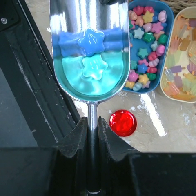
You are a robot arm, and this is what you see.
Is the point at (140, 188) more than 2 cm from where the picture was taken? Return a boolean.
True
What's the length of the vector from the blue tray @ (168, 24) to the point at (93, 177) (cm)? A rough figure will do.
35 cm.
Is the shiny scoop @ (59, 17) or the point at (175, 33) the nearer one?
The shiny scoop @ (59, 17).
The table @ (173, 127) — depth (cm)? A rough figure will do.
38 cm.
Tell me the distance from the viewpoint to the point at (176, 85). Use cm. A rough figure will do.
36 cm.
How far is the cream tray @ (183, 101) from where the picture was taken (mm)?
333 mm.
